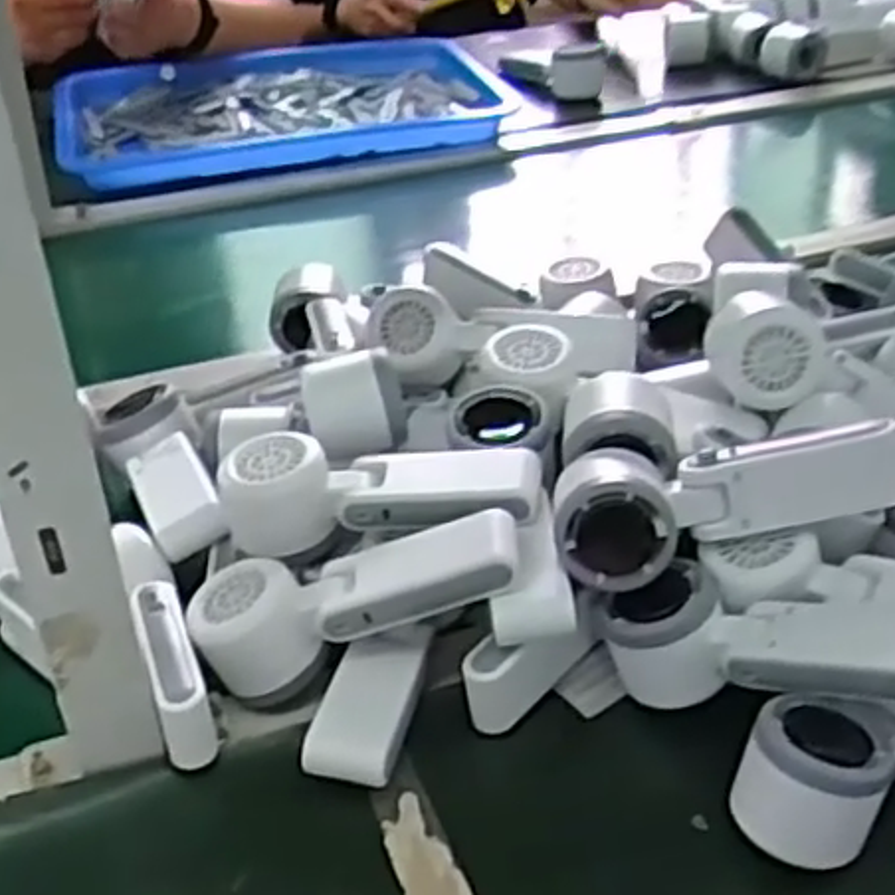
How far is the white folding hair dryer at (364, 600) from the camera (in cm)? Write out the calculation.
Edge pixels: (204, 660), (503, 511)
True span ≈ 16.5 cm
Apparent span = sqrt((503 - 204)^2 + (660 - 511)^2) = 334 px
Focal length ≈ 1220 px
Distance from the camera = focal length * true span / apparent span = 1220 * 16.5 / 334 = 60.3 cm
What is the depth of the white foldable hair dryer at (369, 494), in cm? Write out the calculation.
Edge pixels: (217, 490), (542, 490)
True span ≈ 17.1 cm
Apparent span = 542 - 217 = 325 px
Distance from the camera = focal length * true span / apparent span = 1220 * 17.1 / 325 = 64.2 cm
